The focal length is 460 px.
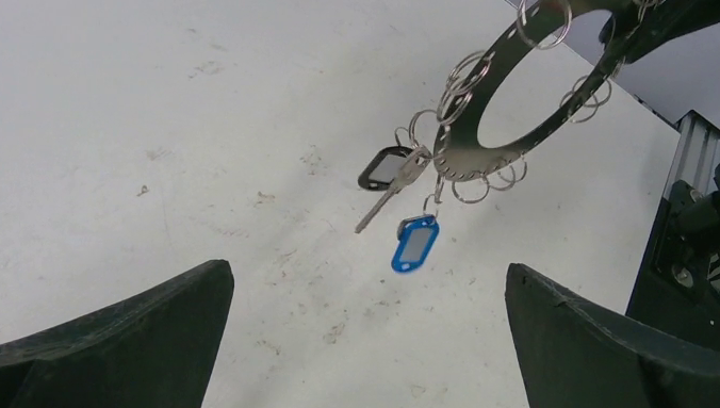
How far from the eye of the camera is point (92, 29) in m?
0.458

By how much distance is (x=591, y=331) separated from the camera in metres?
0.085

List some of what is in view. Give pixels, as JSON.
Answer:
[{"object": "silvery key", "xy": [386, 198]}]

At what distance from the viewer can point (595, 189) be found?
1.874ft

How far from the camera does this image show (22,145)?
0.374 meters

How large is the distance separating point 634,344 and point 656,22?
20.5 centimetres

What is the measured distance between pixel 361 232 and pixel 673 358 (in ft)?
1.180

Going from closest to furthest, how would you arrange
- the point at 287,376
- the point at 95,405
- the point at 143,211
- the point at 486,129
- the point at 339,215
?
the point at 95,405 < the point at 287,376 < the point at 143,211 < the point at 339,215 < the point at 486,129

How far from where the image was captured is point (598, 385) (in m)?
0.081

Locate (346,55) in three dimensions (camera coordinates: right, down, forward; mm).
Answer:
(-15, -176, 556)

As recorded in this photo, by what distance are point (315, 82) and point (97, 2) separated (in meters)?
0.229

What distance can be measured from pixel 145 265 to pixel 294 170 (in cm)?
15.5

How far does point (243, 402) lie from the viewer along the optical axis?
31.9cm

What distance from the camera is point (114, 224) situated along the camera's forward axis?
36.1 cm

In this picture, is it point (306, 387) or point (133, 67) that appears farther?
point (133, 67)

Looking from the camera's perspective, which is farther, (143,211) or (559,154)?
(559,154)

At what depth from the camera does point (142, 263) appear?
0.351m

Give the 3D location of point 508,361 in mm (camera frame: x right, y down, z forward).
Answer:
(133, 140, 399)
